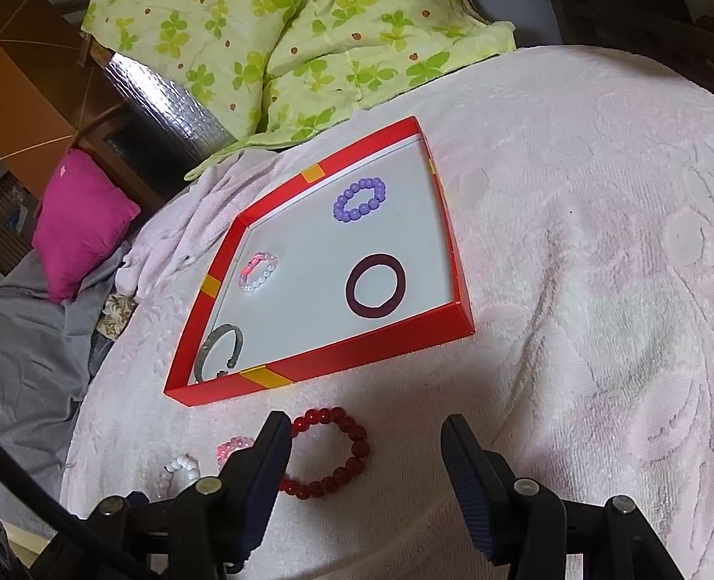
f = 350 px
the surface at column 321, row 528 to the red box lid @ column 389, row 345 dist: 10.9cm
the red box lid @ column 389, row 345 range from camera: 18.9cm
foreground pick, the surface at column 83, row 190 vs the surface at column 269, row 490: the surface at column 269, row 490
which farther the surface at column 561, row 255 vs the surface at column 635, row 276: the surface at column 561, row 255
